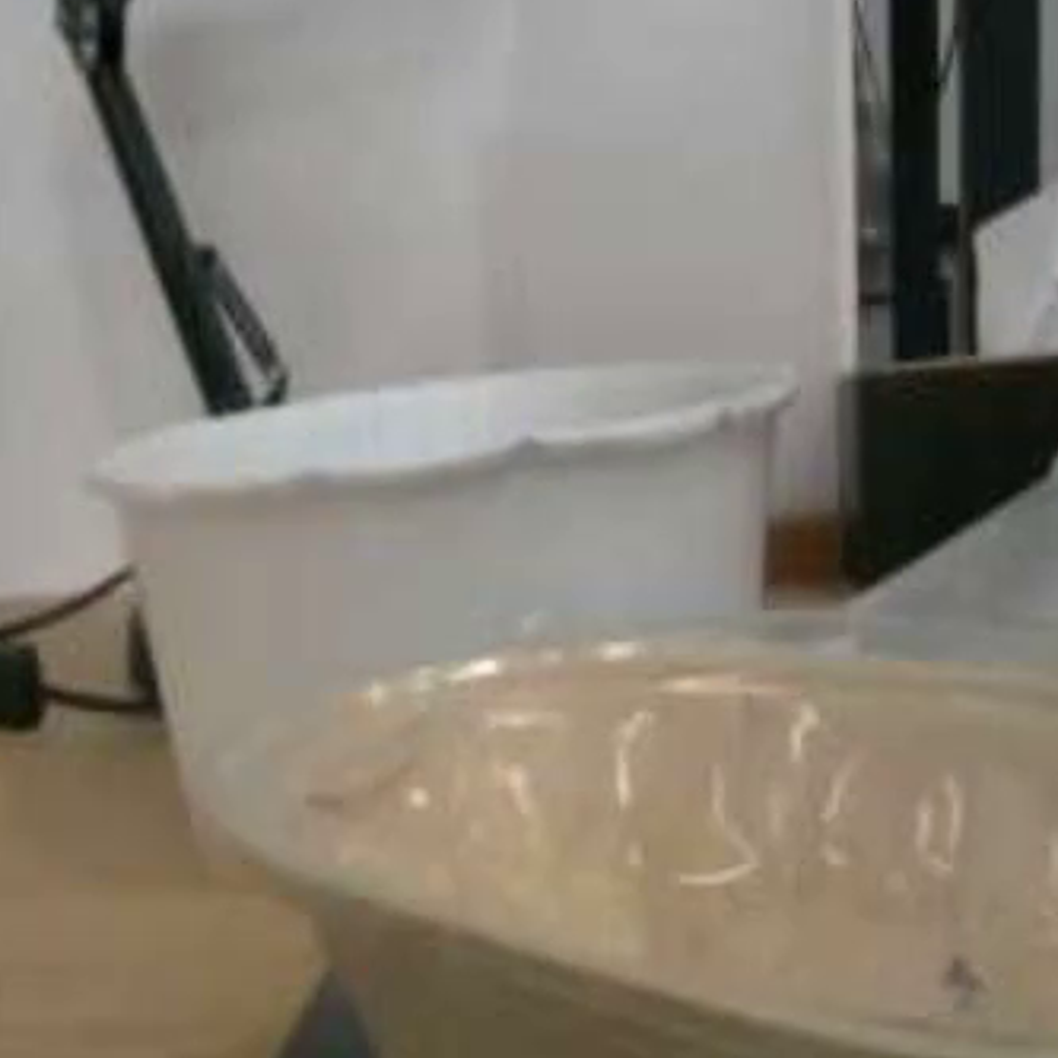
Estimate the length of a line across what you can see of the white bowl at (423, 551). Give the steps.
True size ≈ 18.2 cm
Opposite edges: (150, 632), (766, 451)
Apparent size = √((766 - 150)² + (632 - 451)²) = 642 px
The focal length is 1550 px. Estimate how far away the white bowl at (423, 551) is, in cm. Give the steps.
Distance = focal length × true size / apparent size = 1550 × 18.2 / 642 = 43.9 cm
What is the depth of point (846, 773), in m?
0.294
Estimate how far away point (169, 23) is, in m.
0.802
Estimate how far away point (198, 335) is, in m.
0.687
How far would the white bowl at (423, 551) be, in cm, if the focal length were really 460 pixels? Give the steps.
Distance = focal length × true size / apparent size = 460 × 18.2 / 642 = 13.0 cm
